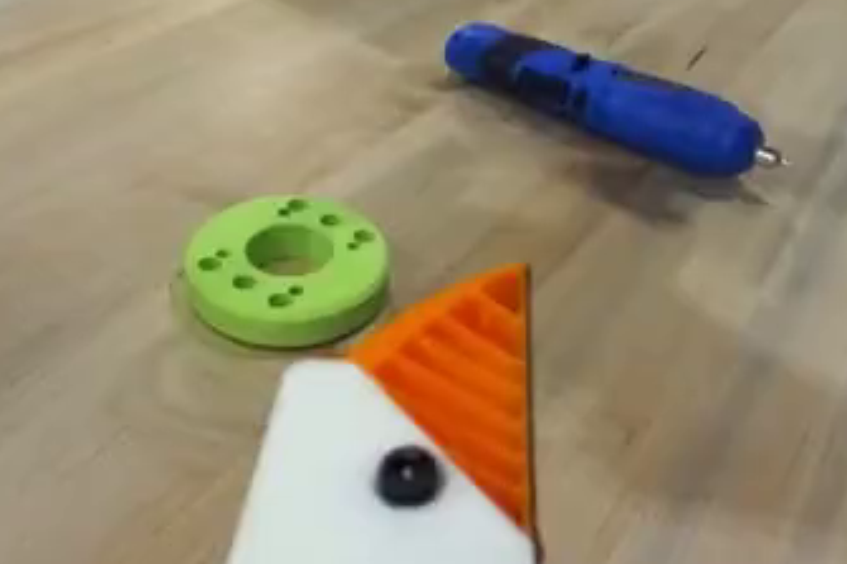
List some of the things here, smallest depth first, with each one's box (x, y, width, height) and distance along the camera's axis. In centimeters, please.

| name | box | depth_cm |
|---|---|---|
| green plastic ring | [185, 195, 204, 154] | 42.0 |
| blue electric screwdriver | [445, 23, 341, 154] | 52.2 |

